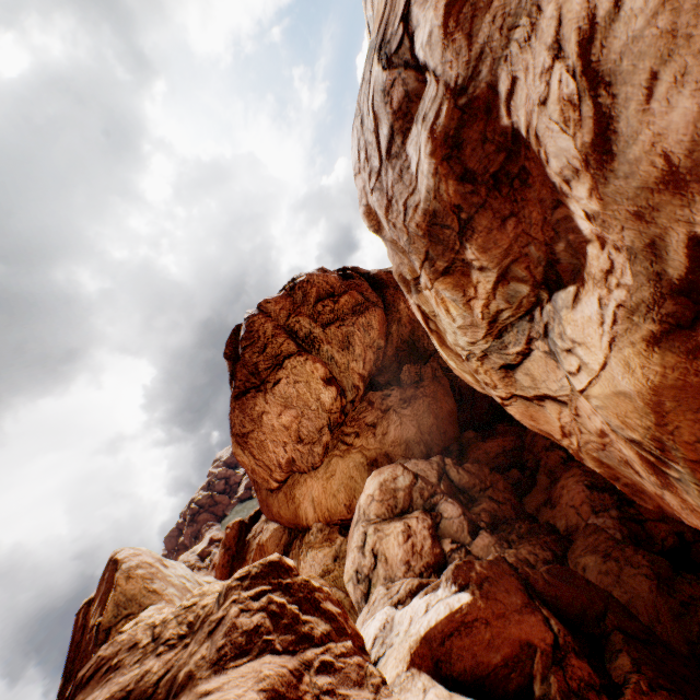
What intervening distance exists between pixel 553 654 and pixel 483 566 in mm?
3270

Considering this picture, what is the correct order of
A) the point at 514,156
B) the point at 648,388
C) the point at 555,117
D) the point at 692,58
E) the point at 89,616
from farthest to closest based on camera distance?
the point at 89,616 > the point at 514,156 > the point at 648,388 > the point at 555,117 > the point at 692,58

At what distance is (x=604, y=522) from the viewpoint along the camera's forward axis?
72.7 feet

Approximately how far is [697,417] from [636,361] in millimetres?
1282

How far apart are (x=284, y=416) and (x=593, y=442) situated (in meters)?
25.4

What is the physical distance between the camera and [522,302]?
35.0 feet

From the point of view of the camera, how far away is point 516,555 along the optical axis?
22.5m

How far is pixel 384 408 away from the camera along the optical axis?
37000 millimetres

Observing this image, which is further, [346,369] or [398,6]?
[346,369]

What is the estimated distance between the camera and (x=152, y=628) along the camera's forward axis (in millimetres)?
15922

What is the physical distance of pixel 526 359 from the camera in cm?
1114

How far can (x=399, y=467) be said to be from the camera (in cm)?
2761

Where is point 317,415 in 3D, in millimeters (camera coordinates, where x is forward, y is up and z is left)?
(31906, -5933, 2941)

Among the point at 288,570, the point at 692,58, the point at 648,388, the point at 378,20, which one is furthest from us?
the point at 288,570

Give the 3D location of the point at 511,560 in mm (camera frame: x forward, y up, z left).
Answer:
(16141, -9710, -7440)

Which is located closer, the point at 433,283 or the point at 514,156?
the point at 514,156

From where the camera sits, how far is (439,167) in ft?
30.3

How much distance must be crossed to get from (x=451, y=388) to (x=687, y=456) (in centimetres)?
3264

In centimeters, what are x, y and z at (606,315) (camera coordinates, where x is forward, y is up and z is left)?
(730, 72, -535)

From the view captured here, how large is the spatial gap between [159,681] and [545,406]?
17424 mm

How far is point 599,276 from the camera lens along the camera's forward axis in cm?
729

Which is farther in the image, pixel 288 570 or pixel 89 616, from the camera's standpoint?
pixel 89 616

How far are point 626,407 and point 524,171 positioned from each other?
5.56m
